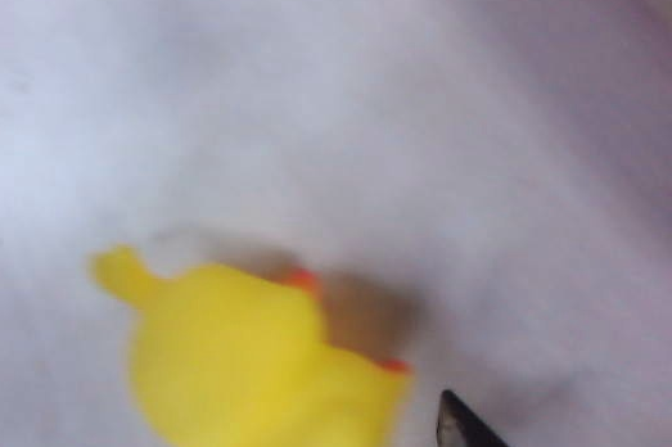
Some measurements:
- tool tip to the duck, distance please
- Around 7mm, I'd say.
